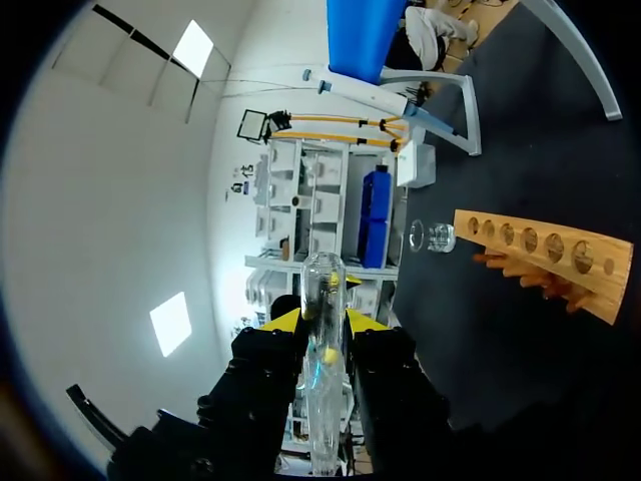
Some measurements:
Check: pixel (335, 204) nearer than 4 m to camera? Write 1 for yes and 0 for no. 1
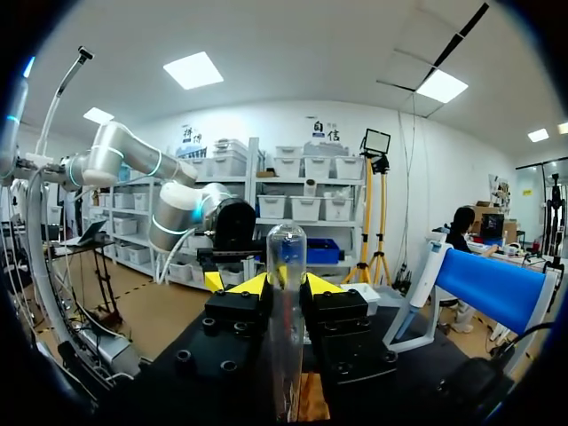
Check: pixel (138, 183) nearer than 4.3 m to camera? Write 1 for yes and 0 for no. 1
